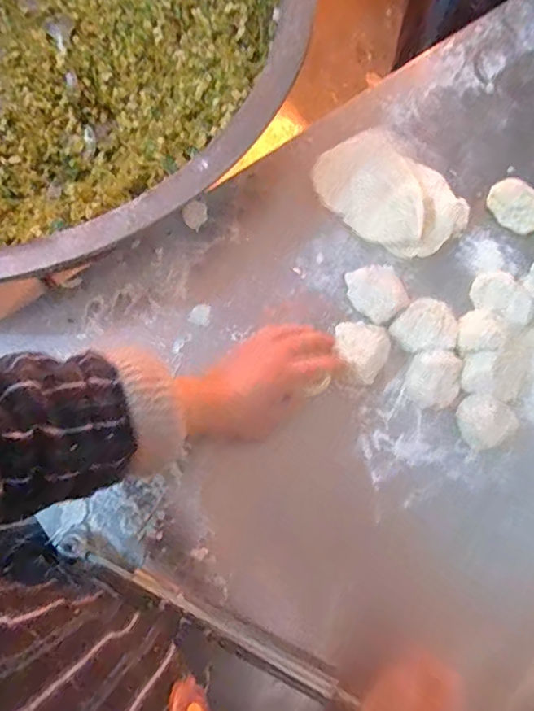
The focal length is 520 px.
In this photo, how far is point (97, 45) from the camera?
691mm

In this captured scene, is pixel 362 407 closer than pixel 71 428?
No

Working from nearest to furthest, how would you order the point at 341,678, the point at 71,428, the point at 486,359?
the point at 71,428
the point at 341,678
the point at 486,359

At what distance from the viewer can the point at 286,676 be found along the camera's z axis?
44.4 centimetres

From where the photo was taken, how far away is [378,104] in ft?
2.01

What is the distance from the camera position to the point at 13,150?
0.67 meters

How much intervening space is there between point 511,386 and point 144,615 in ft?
1.33

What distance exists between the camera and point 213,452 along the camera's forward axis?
494mm

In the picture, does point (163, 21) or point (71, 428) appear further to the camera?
point (163, 21)

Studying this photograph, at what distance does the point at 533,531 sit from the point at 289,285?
1.119 feet

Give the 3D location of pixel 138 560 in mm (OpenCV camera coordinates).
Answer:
(-117, 186, 470)

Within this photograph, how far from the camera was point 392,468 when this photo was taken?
50.4cm

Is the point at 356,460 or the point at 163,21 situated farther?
the point at 163,21

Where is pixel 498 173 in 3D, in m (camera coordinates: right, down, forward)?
(0.266, -0.209, 0.592)

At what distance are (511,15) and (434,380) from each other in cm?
50.6

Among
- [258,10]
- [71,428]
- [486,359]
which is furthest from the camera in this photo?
[258,10]

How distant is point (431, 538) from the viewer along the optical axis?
0.49m

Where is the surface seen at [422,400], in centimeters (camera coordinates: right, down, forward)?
(15.2, 4.4, 50.5)

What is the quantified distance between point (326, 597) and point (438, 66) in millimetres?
614

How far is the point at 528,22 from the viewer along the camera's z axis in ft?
2.15

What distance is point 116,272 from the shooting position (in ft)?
1.75

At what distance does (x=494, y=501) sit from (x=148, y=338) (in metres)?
0.38

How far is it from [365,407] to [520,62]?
47.9cm
